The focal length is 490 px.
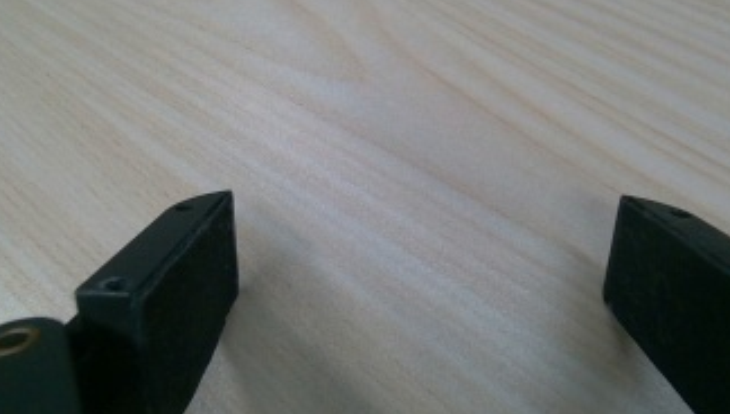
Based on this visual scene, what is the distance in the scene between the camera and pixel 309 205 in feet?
0.373

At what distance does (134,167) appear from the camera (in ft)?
0.390

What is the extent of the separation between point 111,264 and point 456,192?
75 mm

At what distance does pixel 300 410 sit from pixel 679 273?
2.71 inches

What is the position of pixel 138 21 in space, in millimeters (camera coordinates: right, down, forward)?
(-66, -54, 141)

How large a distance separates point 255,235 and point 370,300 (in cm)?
3.0

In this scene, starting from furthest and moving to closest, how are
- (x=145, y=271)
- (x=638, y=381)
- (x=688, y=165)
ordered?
(x=688, y=165) > (x=638, y=381) > (x=145, y=271)

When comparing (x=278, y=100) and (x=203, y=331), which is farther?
(x=278, y=100)

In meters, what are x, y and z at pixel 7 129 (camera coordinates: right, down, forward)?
(-0.091, -0.020, 0.125)

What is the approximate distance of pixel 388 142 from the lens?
0.398ft

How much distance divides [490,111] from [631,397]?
7.1 centimetres

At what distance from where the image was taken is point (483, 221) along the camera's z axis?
11.1 centimetres

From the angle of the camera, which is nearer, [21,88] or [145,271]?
[145,271]

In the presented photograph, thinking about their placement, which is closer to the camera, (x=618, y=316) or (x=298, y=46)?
(x=618, y=316)

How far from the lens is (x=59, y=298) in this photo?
105 mm

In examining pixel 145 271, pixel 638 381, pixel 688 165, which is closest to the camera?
pixel 145 271

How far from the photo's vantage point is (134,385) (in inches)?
2.44

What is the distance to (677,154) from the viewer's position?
0.118 m

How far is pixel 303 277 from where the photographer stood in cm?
10.6

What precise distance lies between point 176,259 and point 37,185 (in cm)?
7.3

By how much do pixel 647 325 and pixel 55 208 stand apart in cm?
12.4

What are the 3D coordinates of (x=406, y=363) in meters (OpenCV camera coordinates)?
(0.008, 0.031, 0.098)

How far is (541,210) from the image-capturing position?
112 mm
